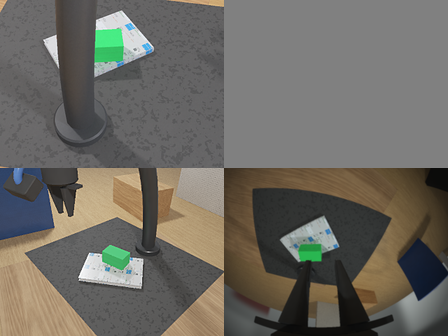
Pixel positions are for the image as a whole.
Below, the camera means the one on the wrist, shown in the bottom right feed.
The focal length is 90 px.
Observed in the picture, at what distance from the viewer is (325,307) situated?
2.127m

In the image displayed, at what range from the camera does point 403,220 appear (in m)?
0.963

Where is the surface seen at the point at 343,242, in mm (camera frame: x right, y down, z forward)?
(30, -36, 353)

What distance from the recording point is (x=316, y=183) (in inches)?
8.51

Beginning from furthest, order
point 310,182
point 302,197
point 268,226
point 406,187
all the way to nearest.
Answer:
point 406,187 → point 268,226 → point 302,197 → point 310,182

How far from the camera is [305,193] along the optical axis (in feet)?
0.755

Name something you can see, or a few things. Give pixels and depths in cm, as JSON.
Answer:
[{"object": "block", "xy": [310, 252], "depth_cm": 30.2}, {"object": "book", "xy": [310, 236], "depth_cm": 31.2}]

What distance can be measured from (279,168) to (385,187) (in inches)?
13.29

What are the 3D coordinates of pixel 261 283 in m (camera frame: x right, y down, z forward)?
(-1.735, 0.784, 1.656)

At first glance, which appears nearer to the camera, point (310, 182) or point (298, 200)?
point (310, 182)

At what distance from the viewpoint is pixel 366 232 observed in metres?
0.334

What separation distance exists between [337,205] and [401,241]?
132.2 cm

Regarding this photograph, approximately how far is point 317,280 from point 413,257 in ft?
4.875

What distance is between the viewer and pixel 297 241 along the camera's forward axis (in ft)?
1.049

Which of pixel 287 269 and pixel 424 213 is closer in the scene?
pixel 287 269

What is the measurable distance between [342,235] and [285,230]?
0.681 ft

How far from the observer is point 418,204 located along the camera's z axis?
813mm

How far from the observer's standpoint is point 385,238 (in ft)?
3.667
